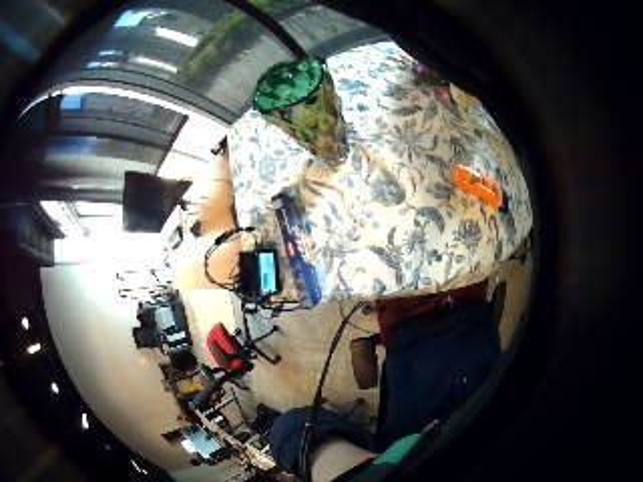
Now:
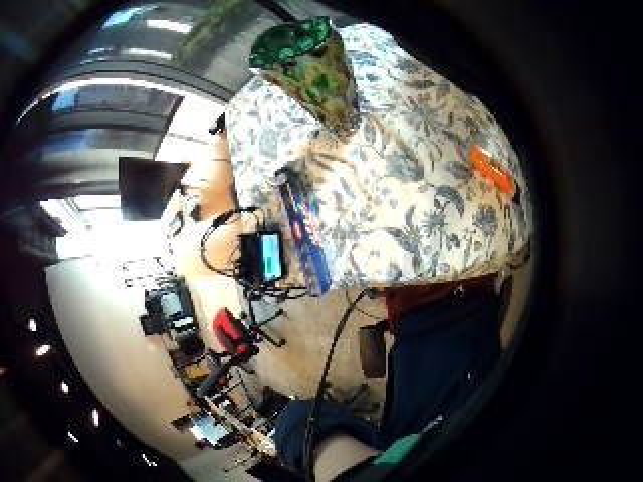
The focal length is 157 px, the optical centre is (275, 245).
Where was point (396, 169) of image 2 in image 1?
[380, 195]
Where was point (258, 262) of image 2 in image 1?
[255, 277]
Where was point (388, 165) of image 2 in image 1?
[372, 191]
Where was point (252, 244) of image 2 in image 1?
[250, 260]
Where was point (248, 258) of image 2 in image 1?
[246, 273]
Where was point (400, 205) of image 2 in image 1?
[383, 227]
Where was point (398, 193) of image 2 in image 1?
[381, 216]
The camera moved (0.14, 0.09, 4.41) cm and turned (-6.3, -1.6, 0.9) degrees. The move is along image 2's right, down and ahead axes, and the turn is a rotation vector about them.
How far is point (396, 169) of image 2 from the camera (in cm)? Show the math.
In image 1: (380, 195)
Lens distortion: too large to triangulate
Depth ≈ 24.3 cm
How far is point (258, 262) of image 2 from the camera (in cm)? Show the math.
In image 1: (255, 277)
Lens distortion: small
With the camera's turn undone = (255, 277) rotated by (6.3, 1.6, -0.9) degrees = (260, 260)
Parallax in x = 260 − 258 = 2 px, too small to triangulate
Depth ≈ 38.1 cm
